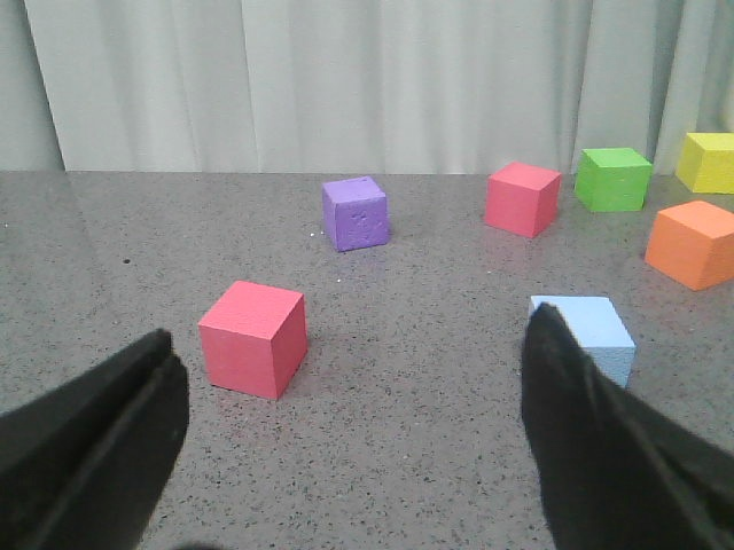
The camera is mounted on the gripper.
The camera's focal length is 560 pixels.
Tell me how much more distant the point at (x=13, y=154) is than the point at (x=126, y=269).
Answer: roughly 9.2 inches
Does the point at (x=371, y=236) or the point at (x=8, y=100) sit farther from the camera?
Answer: the point at (x=8, y=100)
The point at (x=13, y=154) is how far from the point at (x=8, y=100)?
Answer: roughly 3.2 inches
I'm wondering how far the point at (x=426, y=94) is from the point at (x=126, y=269).
Answer: roughly 16.9 inches
At what distance from the camera does the point at (x=88, y=203) appear?
Answer: roughly 29.0 inches
Estimate the distance from the camera to the point at (x=476, y=79).
Answer: roughly 28.8 inches
